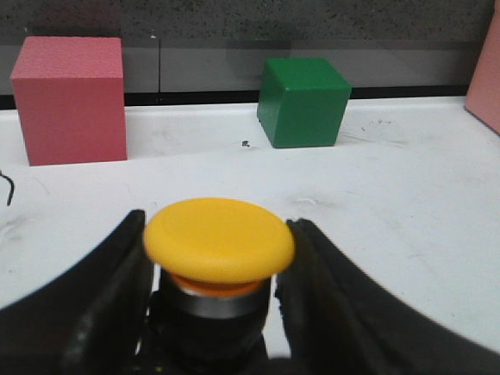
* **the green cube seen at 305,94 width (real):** 6.5 cm
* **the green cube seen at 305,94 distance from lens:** 28.3 cm
